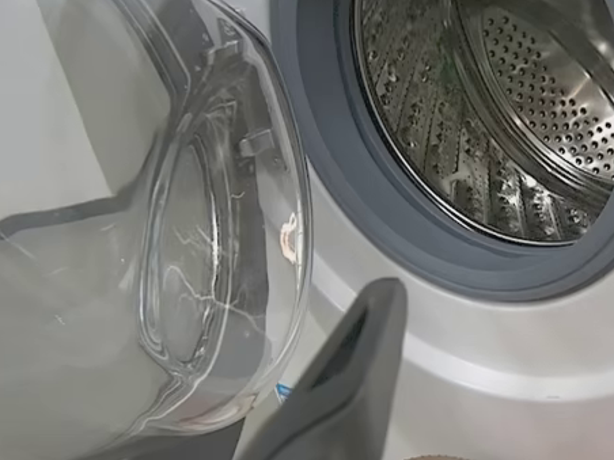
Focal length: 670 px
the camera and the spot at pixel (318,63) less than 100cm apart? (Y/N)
Y
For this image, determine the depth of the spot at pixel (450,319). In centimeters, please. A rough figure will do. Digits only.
54
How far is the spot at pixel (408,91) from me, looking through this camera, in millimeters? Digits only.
780
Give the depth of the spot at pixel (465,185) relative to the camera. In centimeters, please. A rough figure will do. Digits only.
76
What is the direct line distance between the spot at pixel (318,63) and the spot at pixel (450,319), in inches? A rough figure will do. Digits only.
9
